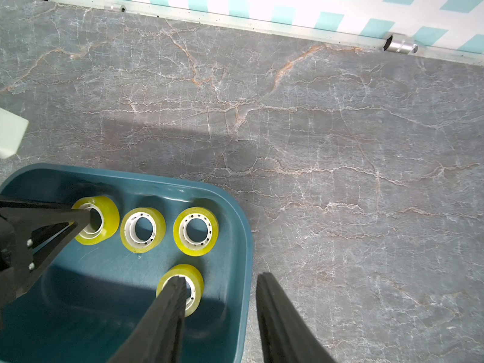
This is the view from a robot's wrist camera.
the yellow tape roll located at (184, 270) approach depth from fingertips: 3.4 in.
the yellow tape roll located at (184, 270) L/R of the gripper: Left.
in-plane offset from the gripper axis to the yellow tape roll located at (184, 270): Left: 1.6 in, then down: 3.5 in.
